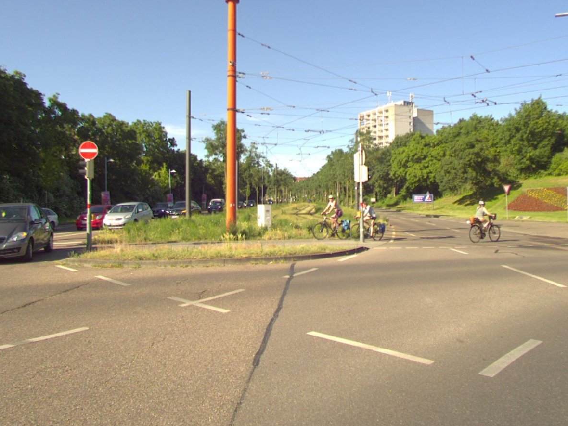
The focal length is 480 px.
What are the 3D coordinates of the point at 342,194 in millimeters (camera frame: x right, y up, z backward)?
(9095, 2868, -73815)

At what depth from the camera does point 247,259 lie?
1158cm

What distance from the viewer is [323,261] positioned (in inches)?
490

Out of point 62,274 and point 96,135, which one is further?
point 96,135

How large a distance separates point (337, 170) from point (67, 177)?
4010cm

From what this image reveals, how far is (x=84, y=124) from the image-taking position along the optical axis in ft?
178

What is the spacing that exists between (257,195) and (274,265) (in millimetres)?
52357

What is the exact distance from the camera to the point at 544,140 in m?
57.8

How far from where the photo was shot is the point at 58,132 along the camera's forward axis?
4829cm

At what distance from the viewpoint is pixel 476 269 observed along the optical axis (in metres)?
10.9

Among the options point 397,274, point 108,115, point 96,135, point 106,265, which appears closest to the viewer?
point 397,274

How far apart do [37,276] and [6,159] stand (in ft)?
96.7

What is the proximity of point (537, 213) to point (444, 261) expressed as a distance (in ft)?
133

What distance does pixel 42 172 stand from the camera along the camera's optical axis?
44.5 metres

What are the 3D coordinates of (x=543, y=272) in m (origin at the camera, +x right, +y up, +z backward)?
(5.76, -1.27, -10.70)

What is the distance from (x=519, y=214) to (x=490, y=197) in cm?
1183

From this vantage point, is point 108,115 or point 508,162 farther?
point 508,162

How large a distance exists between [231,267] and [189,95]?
22051mm

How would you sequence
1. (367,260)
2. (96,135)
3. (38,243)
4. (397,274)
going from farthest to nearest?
(96,135)
(38,243)
(367,260)
(397,274)

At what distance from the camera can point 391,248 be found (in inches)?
669

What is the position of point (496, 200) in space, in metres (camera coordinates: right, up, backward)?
(25.45, 1.51, -57.43)

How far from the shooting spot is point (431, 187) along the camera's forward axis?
239ft

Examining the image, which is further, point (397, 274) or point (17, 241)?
point (17, 241)
